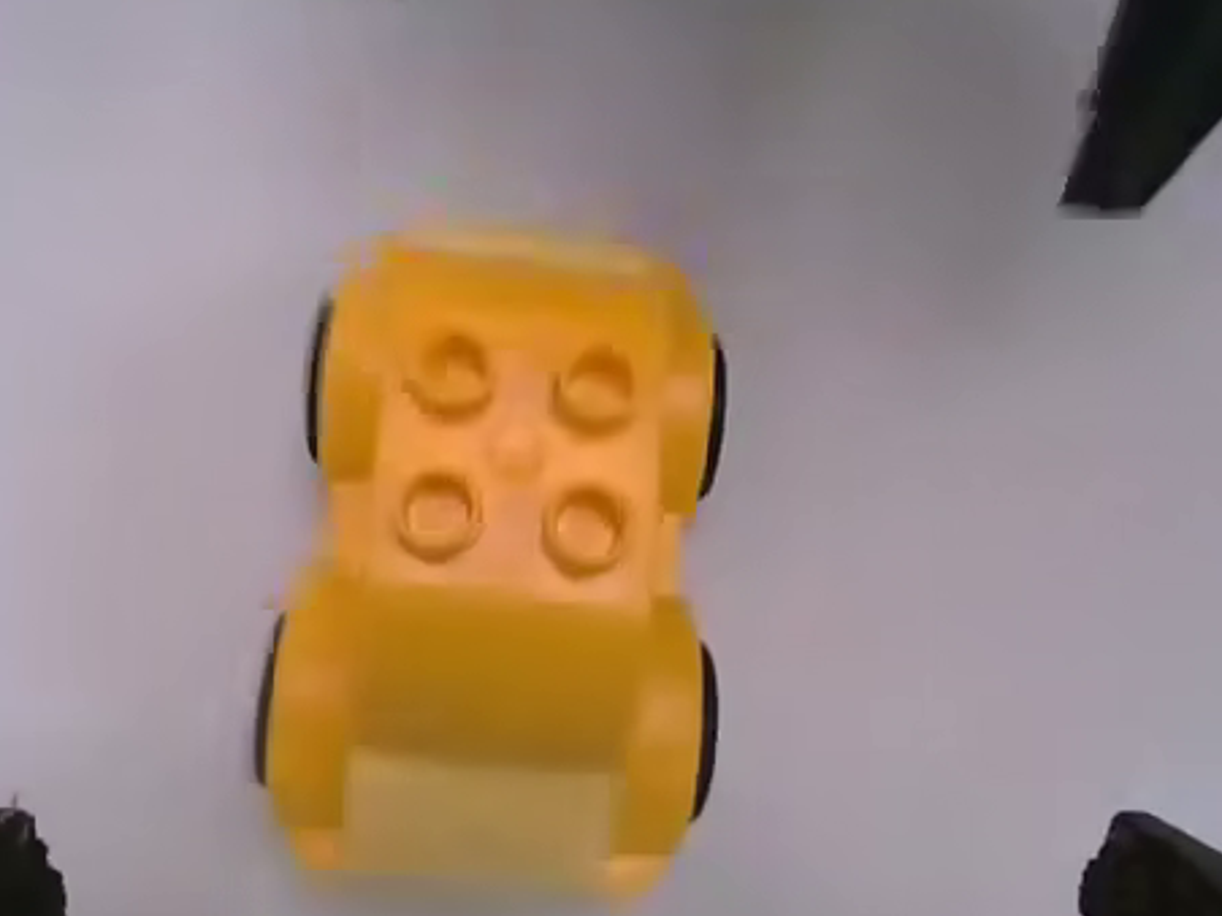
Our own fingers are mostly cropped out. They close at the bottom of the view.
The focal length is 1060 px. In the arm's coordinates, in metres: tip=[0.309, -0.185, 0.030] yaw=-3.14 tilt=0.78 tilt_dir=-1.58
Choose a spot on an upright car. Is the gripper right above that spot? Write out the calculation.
Upright car: at (510, 602)
Where the gripper would land: (557, 867)
Gap right in the picture ~ -0.006 m
Gap up in the picture ~ 0.029 m
Picture right, in the arm's axes = (cos(yaw), sin(yaw)) = (cos(-3.14), sin(-3.14)) = (-1.000, -0.002)
Picture up, in the arm's axes = (-sin(yaw), cos(yaw)) = (0.002, -1.000)
Move = gap right * picture right + gap up * picture up = -0.006 * (-1.000, -0.002) + 0.029 * (0.002, -1.000) = (0.006, -0.029) m
Goal = tip + move = (0.309, -0.185) + (0.006, -0.029) = (0.315, -0.214) m
Distance to move = sqrt(0.006**2 + (-0.029)**2) = 0.030 m
Lined up (within 0.02 m)? 0.030 >= 0.02, so no
